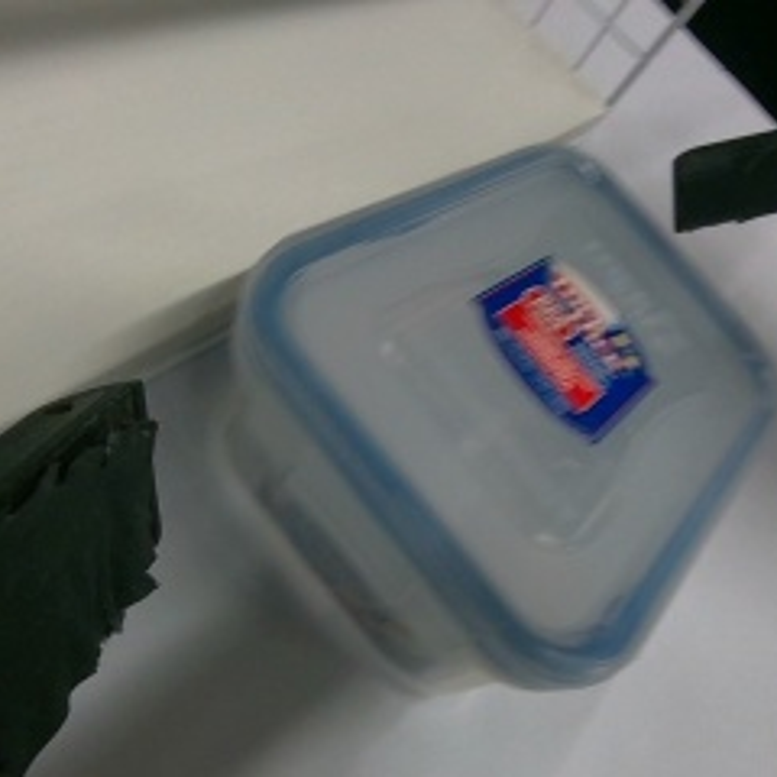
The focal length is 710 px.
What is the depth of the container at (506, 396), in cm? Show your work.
Actual size: about 9.1 cm
Edge pixels: (328, 227), (660, 604)
Size in pixels = sqrt((660 - 328)^2 + (604 - 227)^2) = 502 px
Distance = focal length * actual size / size in pixels = 710 * 9.1 / 502 = 12.9 cm
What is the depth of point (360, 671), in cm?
14.5
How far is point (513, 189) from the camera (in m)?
0.166
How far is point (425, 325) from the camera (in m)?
0.130
